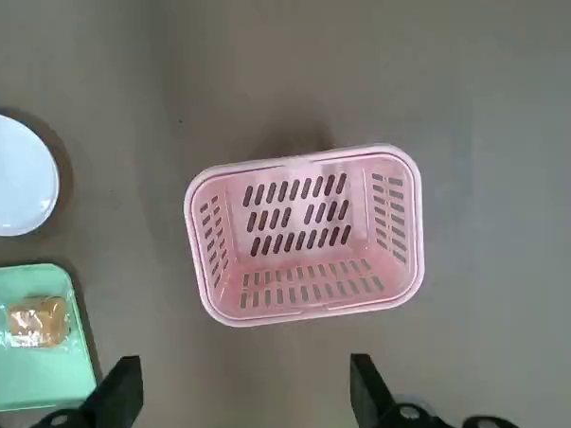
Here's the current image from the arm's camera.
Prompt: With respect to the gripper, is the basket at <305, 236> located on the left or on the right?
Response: Right

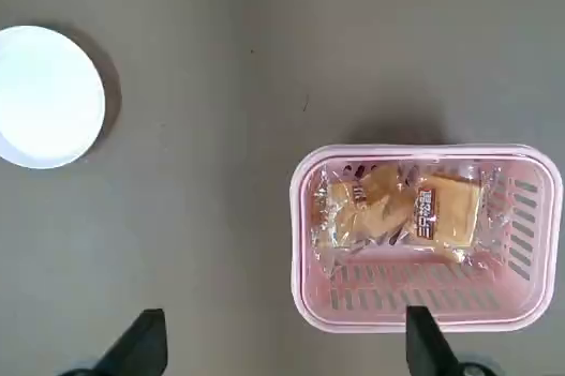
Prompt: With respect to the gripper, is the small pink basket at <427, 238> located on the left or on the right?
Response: Right

